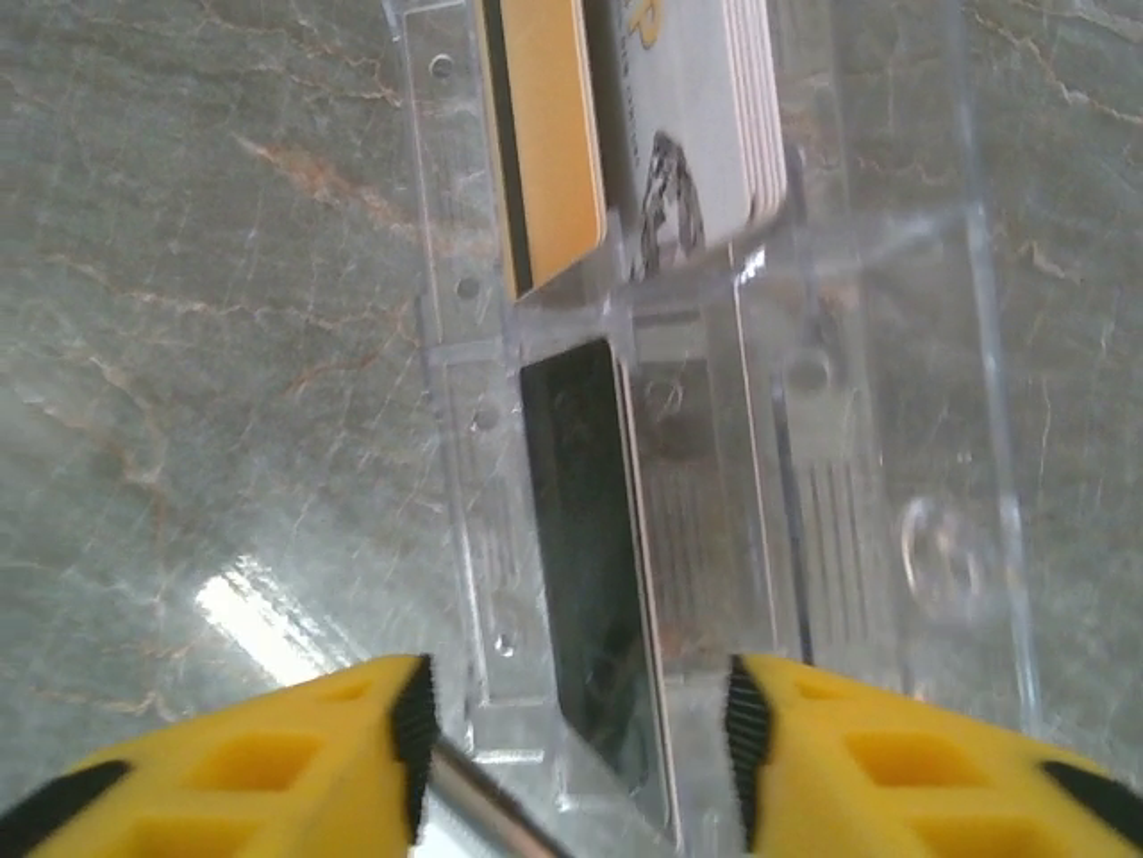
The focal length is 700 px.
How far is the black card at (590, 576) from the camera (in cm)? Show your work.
Physical size ≈ 8.2 cm
Edges: (564, 353), (613, 769)
Size in pixels = √((613 − 564)² + (769 − 353)²) = 419 px
Depth = focal length × physical size ÷ size in pixels = 700 × 8.2 ÷ 419 = 13.7 cm
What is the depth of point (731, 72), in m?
0.094
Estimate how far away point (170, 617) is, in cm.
20.6
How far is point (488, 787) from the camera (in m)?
0.196
